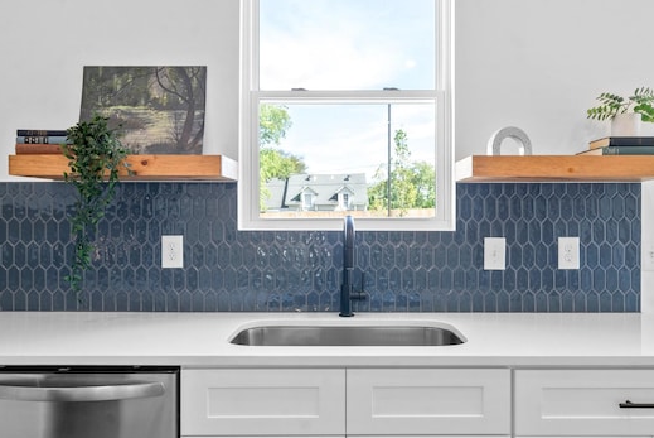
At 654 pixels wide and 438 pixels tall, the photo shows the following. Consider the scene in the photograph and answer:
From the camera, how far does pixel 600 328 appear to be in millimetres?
1887

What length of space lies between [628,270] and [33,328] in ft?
7.14

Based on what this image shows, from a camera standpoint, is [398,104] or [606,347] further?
[398,104]

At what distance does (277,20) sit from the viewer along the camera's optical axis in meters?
2.38

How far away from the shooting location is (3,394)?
5.08 feet

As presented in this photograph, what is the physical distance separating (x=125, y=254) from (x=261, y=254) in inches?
21.0

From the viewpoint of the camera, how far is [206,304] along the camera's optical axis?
2271 millimetres

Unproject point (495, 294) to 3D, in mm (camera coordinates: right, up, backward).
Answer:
(664, -297, -2229)

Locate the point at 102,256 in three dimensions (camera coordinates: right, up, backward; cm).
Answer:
(-88, -15, -228)

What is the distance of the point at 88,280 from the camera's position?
228cm

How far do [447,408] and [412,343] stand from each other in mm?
562

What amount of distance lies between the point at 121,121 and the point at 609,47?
192 centimetres

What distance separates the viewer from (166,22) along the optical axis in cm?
228

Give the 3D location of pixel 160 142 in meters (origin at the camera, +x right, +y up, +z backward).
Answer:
(-0.64, 0.30, -2.24)

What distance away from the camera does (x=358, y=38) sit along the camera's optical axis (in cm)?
238

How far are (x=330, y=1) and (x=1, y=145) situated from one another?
143cm

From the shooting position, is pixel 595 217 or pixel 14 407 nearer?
pixel 14 407

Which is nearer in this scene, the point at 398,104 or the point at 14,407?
the point at 14,407

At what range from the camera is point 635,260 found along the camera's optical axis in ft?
7.20

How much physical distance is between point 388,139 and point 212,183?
29.0 inches

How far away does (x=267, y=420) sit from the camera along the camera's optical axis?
1561 millimetres
